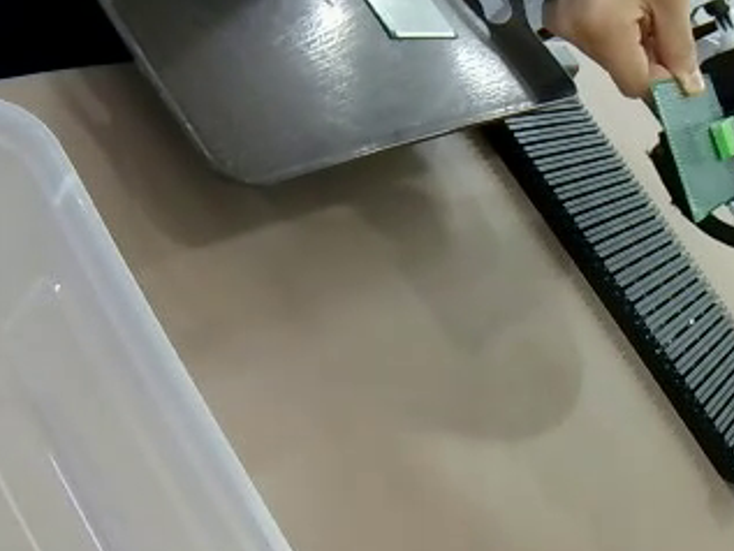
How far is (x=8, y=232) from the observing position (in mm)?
349

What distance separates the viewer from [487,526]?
1.611 feet

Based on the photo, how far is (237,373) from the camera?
0.45m

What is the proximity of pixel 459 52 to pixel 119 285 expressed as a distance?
1.431 ft

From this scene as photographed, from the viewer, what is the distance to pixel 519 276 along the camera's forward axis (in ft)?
2.19

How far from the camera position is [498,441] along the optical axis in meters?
0.54

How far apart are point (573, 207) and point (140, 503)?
0.52 metres

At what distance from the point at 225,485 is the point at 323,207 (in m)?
0.30

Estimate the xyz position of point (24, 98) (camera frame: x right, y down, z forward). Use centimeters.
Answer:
(-20.7, -10.8, 47.0)

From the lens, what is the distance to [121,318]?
31.4cm

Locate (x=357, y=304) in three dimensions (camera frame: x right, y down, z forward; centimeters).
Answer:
(-0.6, 1.8, 53.9)

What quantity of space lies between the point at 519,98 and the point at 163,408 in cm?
47.1

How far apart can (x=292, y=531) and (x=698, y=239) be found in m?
0.68

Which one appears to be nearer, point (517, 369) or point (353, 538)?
point (353, 538)

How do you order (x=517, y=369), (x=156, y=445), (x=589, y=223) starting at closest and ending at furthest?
(x=156, y=445) < (x=517, y=369) < (x=589, y=223)

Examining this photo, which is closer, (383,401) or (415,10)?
(383,401)

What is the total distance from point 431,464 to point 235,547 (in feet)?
0.70

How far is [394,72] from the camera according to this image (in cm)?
59.9

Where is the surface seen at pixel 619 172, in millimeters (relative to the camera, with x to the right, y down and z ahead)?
(259, -111, 844)

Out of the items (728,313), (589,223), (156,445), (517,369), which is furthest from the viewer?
(728,313)

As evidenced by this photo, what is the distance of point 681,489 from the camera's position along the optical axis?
63.1 centimetres

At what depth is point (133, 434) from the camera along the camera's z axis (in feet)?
1.07

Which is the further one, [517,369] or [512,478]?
[517,369]
